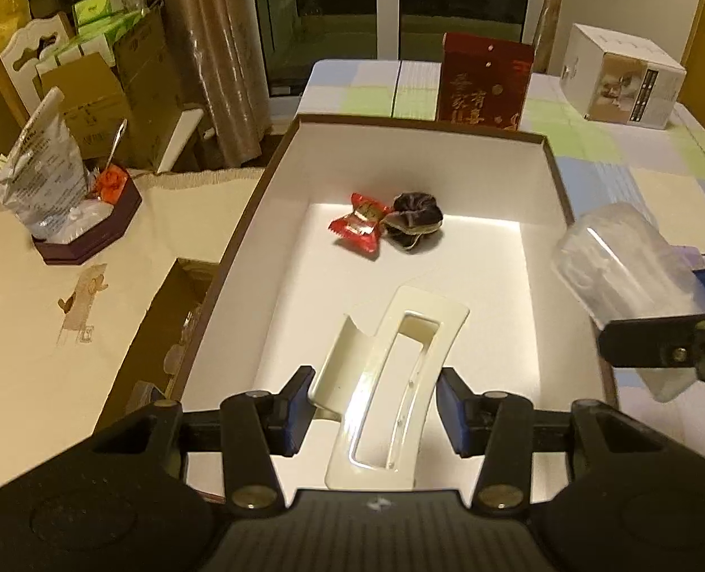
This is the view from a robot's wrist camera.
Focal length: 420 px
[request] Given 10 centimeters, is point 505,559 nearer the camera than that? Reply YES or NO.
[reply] YES.
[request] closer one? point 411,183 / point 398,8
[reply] Point 411,183.
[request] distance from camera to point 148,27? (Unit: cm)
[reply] ~96.5 centimeters.
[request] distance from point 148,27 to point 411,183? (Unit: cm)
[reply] ~107.7 centimeters.
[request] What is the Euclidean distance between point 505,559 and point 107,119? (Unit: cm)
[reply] ~118.5 centimeters.
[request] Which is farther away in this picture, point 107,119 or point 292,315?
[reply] Point 107,119.
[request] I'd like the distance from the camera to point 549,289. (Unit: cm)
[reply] ~33.0 centimeters.
